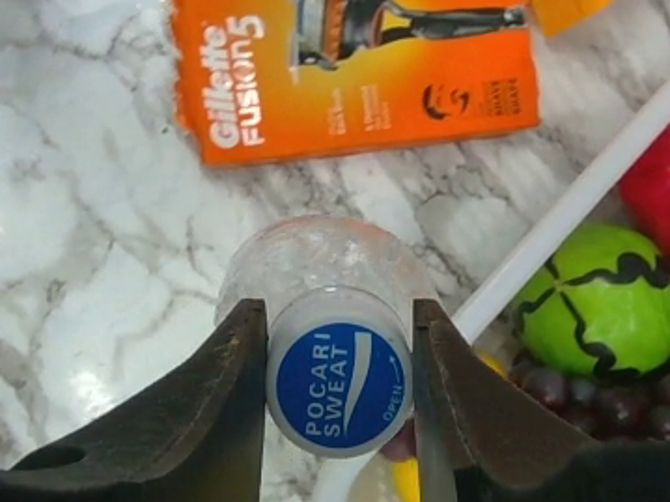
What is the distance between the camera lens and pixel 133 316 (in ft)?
1.24

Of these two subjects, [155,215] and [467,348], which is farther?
[155,215]

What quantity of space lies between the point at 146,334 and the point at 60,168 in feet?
0.31

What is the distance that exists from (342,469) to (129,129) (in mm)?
198

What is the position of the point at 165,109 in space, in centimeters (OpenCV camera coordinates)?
(-8.6, -7.2, 37.3)

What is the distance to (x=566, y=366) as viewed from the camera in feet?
1.11

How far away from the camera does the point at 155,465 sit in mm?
77

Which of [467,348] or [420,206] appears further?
[420,206]

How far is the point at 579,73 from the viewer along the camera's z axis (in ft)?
1.33

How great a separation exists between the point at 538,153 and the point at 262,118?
0.16 metres

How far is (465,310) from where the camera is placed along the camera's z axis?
29.8 cm

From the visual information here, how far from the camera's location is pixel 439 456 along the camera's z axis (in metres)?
0.11

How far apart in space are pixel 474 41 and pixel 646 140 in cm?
11.2

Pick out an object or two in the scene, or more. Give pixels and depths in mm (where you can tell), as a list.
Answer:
- blue cap (340, 370): 138 mm
- clear bottle (323, 258)

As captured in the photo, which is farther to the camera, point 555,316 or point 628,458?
point 555,316

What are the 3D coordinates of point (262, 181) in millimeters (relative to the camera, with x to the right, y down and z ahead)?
(-38, -36, 384)

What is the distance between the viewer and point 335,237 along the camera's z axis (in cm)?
18.1

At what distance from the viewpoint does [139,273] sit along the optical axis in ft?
1.24
